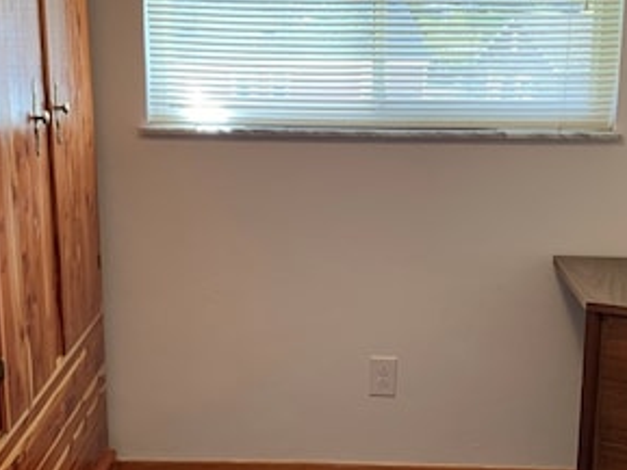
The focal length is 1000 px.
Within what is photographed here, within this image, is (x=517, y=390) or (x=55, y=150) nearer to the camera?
(x=55, y=150)

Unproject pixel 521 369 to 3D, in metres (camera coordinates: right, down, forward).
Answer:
(0.61, 0.39, 2.92)

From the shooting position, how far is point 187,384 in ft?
9.78

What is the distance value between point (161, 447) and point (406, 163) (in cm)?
113

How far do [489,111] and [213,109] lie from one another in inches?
30.2

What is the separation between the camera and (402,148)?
2.78 m

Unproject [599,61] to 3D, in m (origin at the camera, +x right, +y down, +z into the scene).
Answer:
(0.79, -0.48, 2.73)

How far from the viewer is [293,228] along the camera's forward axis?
9.36ft

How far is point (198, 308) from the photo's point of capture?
2926mm

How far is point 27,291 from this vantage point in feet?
7.13

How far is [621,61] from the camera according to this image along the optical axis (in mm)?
2691

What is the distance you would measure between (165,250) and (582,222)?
3.89 ft

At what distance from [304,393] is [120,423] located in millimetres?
562

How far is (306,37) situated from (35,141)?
2.85 ft

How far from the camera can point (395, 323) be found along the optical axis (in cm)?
291

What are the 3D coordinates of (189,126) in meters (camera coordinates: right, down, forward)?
(-0.34, -0.30, 2.80)

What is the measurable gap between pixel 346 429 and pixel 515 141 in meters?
0.99

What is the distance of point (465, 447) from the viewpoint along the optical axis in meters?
2.98

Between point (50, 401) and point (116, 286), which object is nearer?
point (50, 401)

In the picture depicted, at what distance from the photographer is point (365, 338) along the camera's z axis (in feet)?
9.60

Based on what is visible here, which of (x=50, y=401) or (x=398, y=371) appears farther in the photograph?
(x=398, y=371)
